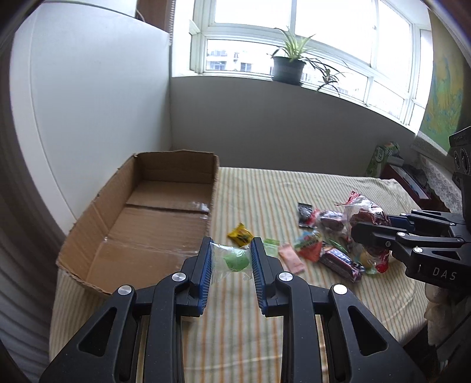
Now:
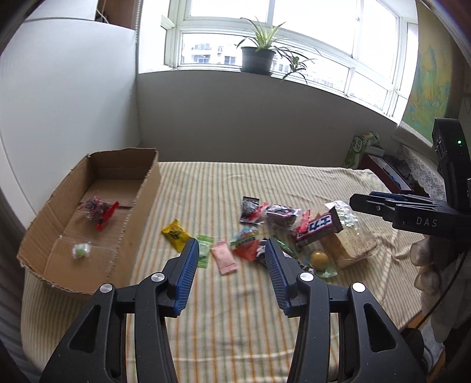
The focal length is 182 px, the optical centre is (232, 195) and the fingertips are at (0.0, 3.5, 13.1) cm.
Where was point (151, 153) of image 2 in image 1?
[209, 156]
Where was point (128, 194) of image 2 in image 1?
[183, 197]
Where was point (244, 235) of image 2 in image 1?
[308, 238]
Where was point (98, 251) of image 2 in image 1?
[155, 256]
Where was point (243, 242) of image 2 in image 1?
[308, 245]
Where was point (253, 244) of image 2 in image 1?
[317, 246]
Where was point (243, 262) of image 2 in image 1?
[307, 262]
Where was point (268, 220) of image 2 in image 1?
[323, 225]
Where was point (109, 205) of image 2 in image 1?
[163, 208]
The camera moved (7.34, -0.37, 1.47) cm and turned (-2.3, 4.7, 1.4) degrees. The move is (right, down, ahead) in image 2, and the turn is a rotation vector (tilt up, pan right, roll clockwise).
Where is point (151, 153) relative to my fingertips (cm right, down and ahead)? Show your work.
Match in image 1: (209, 156)
Lens distortion: too large to triangulate
Estimated depth ≈ 29.1 cm
Right of the camera ≈ -14.2 cm
Down from the camera ≈ -7.5 cm
From the fingertips = (right, down, depth) - fingertips = (-14.2, -7.5, 29.1) - (0.0, 3.5, 13.1) = (-14.2, -11.0, 16.0) cm
Between the fingers? no
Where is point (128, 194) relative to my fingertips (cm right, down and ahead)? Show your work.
Match in image 1: (183, 197)
Lens distortion: too large to triangulate
Estimated depth ≈ 28.2 cm
Right of the camera ≈ -18.2 cm
Down from the camera ≈ -0.2 cm
From the fingertips = (right, down, depth) - fingertips = (-18.2, -0.2, 28.2) - (0.0, 3.5, 13.1) = (-18.2, -3.7, 15.1) cm
Between the fingers? no
